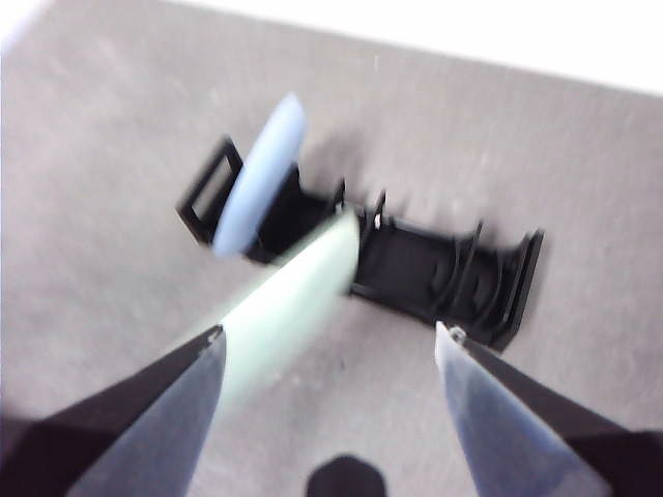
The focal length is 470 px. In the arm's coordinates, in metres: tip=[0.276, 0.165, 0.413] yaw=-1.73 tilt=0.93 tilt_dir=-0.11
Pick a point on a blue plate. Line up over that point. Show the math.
Blue plate: at (260, 176)
Where the gripper would land: (360, 481)
Offset right in the picture ≈ -0.090 m
Offset up in the picture ≈ 0.248 m
Picture right, in the arm's axes = (cos(yaw), sin(yaw)) = (cos(-1.73), sin(-1.73)) = (-0.159, -0.987)
Picture up, in the arm's axes = (-sin(yaw), cos(yaw)) = (0.987, -0.159)
Move = offset right * picture right + offset up * picture up = -0.090 * (-0.159, -0.987) + 0.248 * (0.987, -0.159) = (0.259, 0.049) m
Target = tip + move = (0.276, 0.165) + (0.259, 0.049) = (0.535, 0.214) m
Length of the move = sqrt(0.259^2 + 0.049^2) = 0.264 m
Lined up already (within 0.02 m)? 0.264 >= 0.02, so no
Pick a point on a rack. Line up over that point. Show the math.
Rack: at (445, 273)
Where the gripper would land: (360, 481)
Offset right in the picture ≈ 0.106 m
Offset up in the picture ≈ 0.219 m
Picture right, in the arm's axes = (cos(yaw), sin(yaw)) = (cos(-1.73), sin(-1.73)) = (-0.159, -0.987)
Picture up, in the arm's axes = (-sin(yaw), cos(yaw)) = (0.987, -0.159)
Move = offset right * picture right + offset up * picture up = 0.106 * (-0.159, -0.987) + 0.219 * (0.987, -0.159) = (0.199, -0.139) m
Target = tip + move = (0.276, 0.165) + (0.199, -0.139) = (0.475, 0.026) m
Length of the move = sqrt(0.199^2 + (-0.139)^2) = 0.243 m
Lined up already (within 0.02 m)? 0.243 >= 0.02, so no
